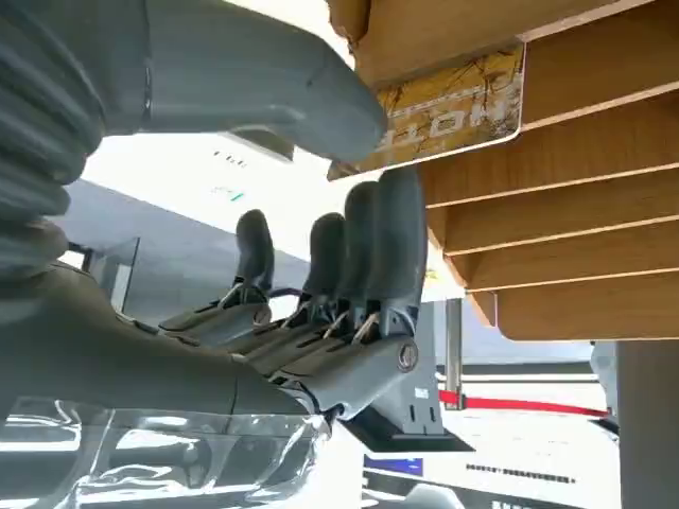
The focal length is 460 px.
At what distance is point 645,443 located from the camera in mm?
214

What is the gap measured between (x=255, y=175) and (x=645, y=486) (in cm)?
29.5

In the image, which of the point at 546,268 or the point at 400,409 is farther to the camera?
the point at 400,409

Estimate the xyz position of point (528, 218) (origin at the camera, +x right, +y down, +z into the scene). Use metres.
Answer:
(0.073, -0.014, 0.172)

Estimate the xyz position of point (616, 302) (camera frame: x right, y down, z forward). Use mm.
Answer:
(120, 21, 188)

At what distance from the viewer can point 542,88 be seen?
5.20 inches

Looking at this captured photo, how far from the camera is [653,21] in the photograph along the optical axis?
11.8cm

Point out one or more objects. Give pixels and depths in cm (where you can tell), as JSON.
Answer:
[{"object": "rack", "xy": [608, 139], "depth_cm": 14.1}, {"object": "card", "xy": [449, 111]}]

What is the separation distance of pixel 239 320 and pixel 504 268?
0.114 m

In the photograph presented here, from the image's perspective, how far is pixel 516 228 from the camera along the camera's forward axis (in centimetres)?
17.4

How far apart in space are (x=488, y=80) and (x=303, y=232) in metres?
0.397

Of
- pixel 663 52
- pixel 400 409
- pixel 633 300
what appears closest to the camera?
pixel 663 52

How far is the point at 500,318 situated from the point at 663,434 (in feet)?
0.324

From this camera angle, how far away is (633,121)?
13.7 cm

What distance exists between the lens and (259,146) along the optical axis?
29.6cm

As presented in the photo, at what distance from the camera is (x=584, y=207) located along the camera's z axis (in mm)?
159

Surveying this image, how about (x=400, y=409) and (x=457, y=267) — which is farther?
(x=400, y=409)

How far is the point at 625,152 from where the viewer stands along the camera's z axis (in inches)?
5.36
